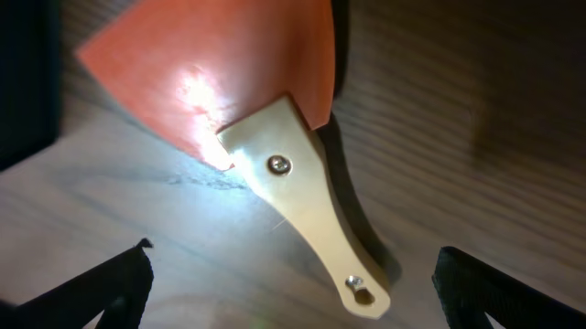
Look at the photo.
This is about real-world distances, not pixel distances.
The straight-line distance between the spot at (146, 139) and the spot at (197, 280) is 100 millimetres.
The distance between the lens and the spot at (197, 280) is 191 millimetres.
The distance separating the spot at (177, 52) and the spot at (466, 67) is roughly 109 millimetres.
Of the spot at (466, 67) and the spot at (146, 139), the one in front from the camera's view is the spot at (466, 67).
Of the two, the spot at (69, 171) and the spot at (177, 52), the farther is the spot at (69, 171).
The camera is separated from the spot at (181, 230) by 172 millimetres.
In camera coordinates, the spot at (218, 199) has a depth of 157 millimetres.
